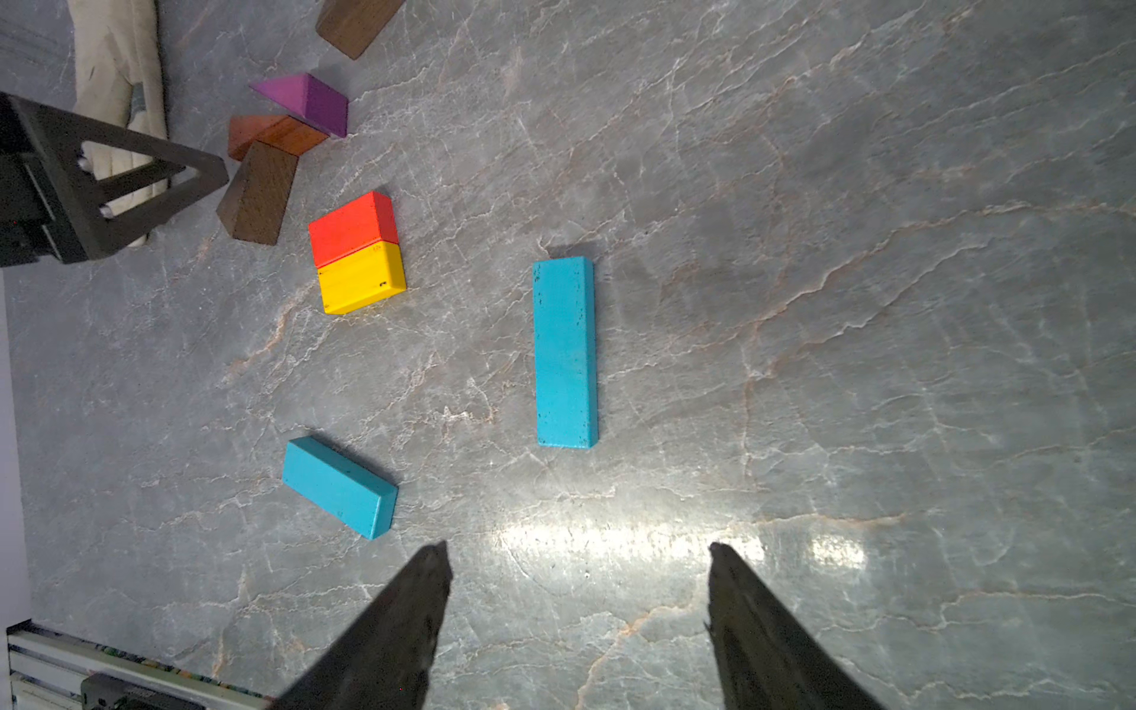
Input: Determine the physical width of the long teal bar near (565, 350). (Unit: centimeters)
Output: 3.2 centimeters wide.
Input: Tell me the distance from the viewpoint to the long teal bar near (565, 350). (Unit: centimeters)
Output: Around 20.3 centimeters.
